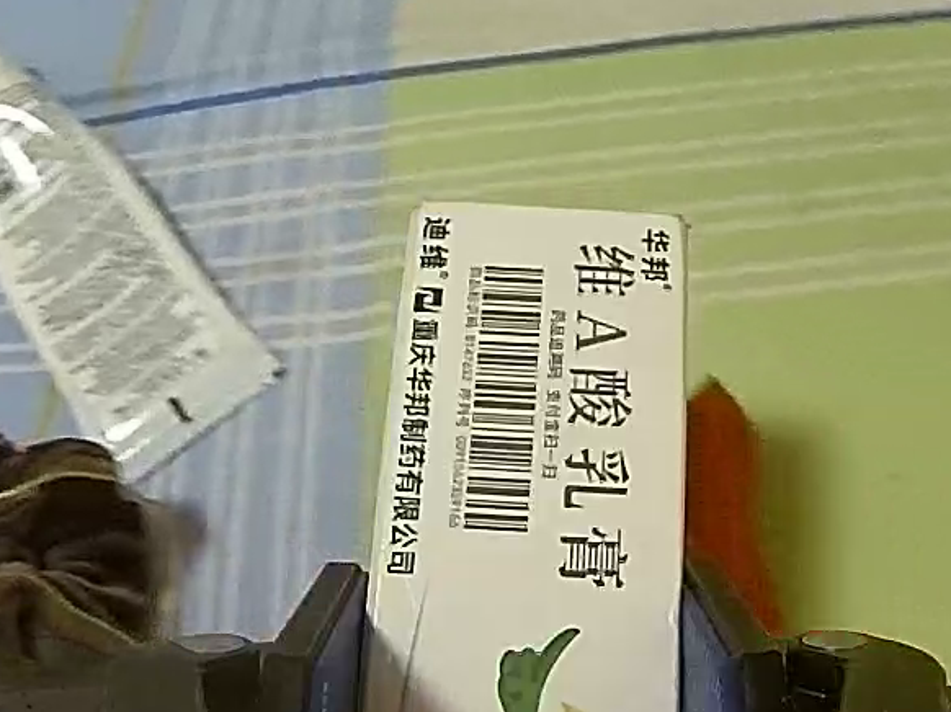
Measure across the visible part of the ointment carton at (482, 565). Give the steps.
True size ≈ 3.5 cm
Edges: (366, 563), (683, 571)
Size in pixels = √((683 − 366)² + (571 − 563)²) = 317 px
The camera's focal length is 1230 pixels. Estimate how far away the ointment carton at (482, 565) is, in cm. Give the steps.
Depth = focal length × true size ÷ size in pixels = 1230 × 3.5 ÷ 317 = 13.6 cm
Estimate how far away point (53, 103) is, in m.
0.291
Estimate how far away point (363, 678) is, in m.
0.127
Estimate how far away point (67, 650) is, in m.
0.205
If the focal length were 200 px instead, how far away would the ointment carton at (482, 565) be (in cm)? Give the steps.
Depth = focal length × true size ÷ size in pixels = 200 × 3.5 ÷ 317 = 2.2 cm
